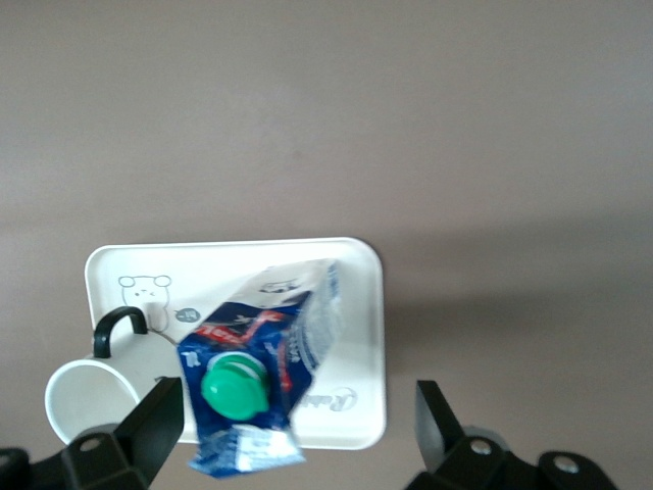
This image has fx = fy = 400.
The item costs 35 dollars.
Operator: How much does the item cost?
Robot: 35 dollars
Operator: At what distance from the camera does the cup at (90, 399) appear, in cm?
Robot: 39.9
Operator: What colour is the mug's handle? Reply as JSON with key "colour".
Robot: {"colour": "black"}
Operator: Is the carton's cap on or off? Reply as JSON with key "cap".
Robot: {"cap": "on"}
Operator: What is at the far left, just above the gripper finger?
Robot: a white mug
